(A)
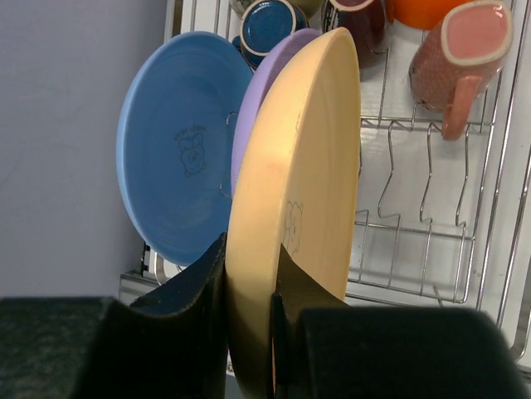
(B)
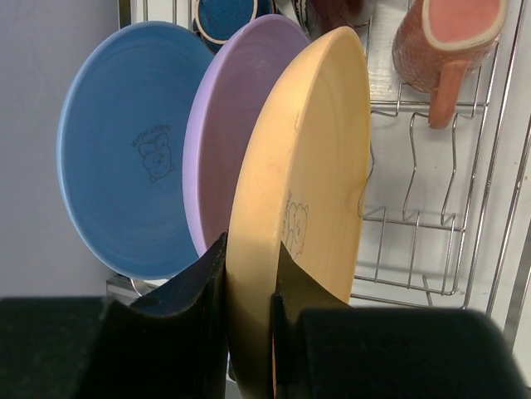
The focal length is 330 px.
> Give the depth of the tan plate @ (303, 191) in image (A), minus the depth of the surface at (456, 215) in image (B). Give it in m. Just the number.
-0.112
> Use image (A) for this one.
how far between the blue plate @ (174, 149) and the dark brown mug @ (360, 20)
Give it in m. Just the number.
0.186
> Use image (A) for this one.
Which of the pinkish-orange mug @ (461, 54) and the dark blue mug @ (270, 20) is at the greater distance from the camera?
dark blue mug
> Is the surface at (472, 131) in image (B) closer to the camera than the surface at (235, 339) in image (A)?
No
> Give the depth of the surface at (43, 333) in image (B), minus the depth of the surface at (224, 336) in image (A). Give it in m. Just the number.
-0.065
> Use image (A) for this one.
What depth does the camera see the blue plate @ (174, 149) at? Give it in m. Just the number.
0.273
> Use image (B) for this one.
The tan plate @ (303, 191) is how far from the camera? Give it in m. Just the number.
0.195
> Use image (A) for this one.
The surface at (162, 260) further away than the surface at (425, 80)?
Yes
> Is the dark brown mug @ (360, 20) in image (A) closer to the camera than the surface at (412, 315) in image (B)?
No
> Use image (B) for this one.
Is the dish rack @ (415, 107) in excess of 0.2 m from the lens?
Yes
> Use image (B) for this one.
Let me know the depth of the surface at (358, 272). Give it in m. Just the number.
0.350
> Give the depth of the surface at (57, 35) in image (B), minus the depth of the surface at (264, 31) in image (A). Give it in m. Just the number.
0.051
